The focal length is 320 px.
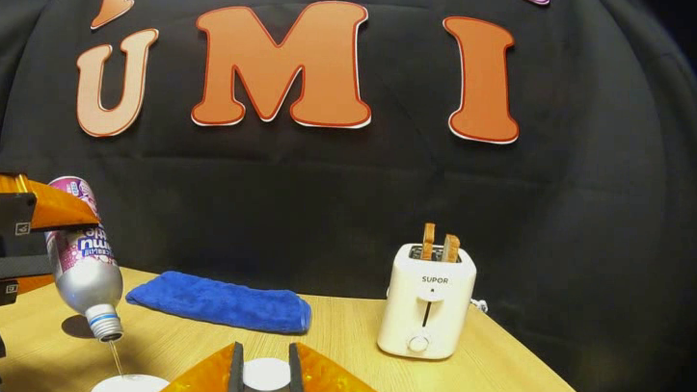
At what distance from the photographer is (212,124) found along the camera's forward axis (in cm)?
58.0

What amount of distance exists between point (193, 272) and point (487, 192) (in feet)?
2.128

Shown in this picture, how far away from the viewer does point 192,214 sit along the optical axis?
0.599 metres

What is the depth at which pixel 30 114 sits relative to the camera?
1.876 feet

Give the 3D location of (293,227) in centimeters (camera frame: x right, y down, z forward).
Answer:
(-10.7, 7.1, 59.9)

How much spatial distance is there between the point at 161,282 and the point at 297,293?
0.293m

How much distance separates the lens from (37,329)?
0.811 ft

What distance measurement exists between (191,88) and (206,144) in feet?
0.522

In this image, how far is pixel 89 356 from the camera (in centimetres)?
24.7

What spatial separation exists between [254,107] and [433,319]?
1.731 feet

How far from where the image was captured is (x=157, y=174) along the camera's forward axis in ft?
1.945

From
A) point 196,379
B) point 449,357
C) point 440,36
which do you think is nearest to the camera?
point 196,379

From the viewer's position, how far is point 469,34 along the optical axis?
503 millimetres

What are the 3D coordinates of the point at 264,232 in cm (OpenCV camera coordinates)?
(-16.7, 8.4, 60.1)

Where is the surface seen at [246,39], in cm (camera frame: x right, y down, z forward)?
(-19.3, -39.0, 56.2)

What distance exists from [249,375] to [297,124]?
529 mm

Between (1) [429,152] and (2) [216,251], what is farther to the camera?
(2) [216,251]

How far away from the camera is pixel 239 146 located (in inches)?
22.97

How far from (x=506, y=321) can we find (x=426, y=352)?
326 mm

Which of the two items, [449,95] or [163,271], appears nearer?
[449,95]

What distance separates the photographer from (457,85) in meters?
0.524

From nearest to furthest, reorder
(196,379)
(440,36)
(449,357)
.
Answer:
(196,379)
(449,357)
(440,36)

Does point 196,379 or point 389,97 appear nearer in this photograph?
point 196,379
